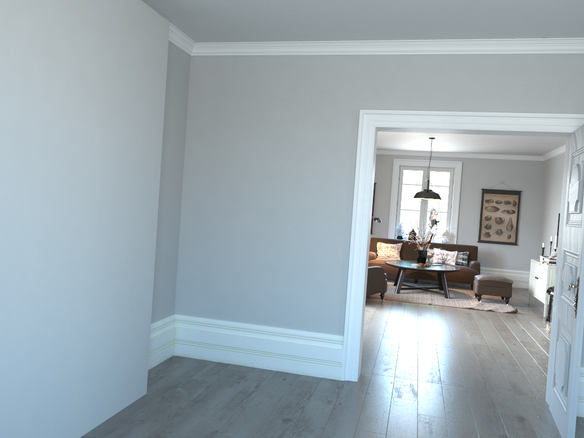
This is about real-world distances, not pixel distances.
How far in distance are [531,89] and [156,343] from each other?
3.54 meters

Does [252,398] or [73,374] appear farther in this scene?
[252,398]

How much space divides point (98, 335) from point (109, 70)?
5.05 ft

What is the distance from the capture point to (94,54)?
2753mm

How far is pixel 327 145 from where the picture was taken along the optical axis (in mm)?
4177

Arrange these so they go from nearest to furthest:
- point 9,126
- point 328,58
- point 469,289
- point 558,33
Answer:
point 9,126 < point 558,33 < point 328,58 < point 469,289

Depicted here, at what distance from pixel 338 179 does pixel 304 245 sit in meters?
0.62

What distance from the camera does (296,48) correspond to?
165 inches

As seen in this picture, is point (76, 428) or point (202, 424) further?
point (202, 424)

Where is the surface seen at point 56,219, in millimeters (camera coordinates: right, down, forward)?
(-1188, 21, 2555)

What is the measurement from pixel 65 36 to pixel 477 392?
3.81m

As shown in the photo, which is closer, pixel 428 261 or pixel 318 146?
pixel 318 146

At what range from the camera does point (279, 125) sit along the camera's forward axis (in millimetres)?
4271

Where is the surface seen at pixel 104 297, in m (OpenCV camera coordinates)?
(-1.11, 0.48, 3.00)

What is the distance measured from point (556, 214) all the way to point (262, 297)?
7015 mm

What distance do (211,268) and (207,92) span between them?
1544mm

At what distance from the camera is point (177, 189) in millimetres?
4394

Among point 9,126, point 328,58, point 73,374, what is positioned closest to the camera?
point 9,126

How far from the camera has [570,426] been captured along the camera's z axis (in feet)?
10.1

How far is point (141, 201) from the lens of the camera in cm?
332

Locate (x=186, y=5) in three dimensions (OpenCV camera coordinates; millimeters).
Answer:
(-738, -1470, 3545)

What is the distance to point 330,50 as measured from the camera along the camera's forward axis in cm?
414

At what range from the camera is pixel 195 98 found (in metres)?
4.46
